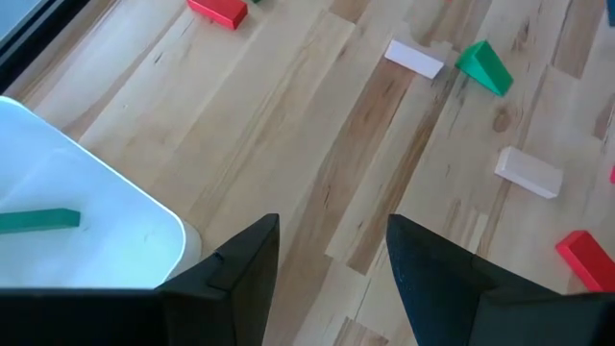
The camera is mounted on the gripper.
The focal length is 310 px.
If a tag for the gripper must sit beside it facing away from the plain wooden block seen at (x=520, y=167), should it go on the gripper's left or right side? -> left
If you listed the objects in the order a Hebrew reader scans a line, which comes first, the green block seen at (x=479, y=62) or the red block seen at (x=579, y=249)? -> the red block
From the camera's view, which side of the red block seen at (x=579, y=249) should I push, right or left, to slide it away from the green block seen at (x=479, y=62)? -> left
